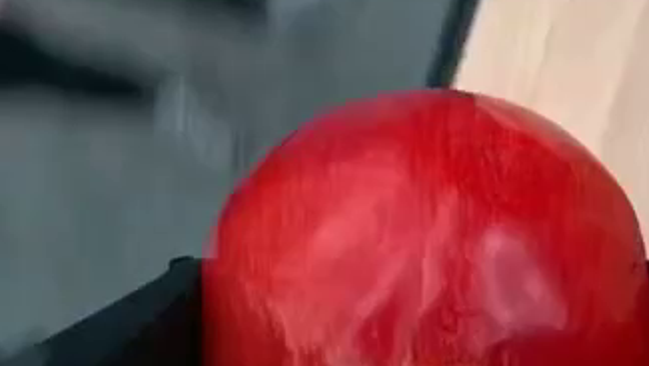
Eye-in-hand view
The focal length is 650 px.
Work out how far the surface at (450,147) is from the surface at (312,185). No need to be exact. -> 20 mm
What's the range from the camera to the surface at (312,185)? No need to be exact. -> 89 mm
Checking: how far is the surface at (586,343) from my camera right now? No need to be exact. -> 80 mm
I'd like to know how much farther the surface at (502,67) is than the surface at (548,199) from where the camera is. No need to be exact. -> 320 mm
i need the depth for the surface at (450,147)
No need to be exact. -> 88 mm
What's the distance to the surface at (344,279) from the camera position? No need to be exact. -> 82 mm
